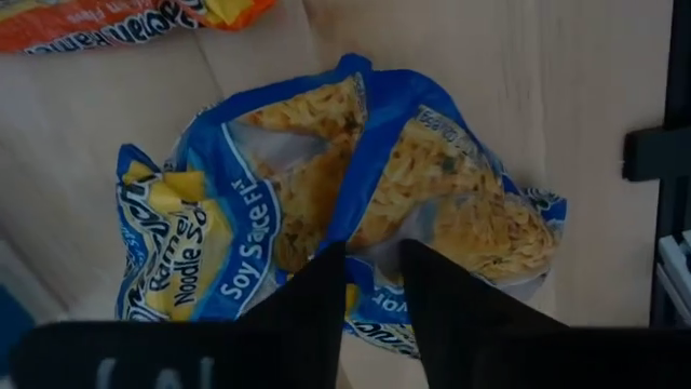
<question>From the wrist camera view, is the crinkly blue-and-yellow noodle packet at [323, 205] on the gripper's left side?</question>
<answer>Yes.</answer>
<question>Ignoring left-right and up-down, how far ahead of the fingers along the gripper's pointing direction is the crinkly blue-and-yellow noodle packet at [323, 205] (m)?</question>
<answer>0.020 m.</answer>
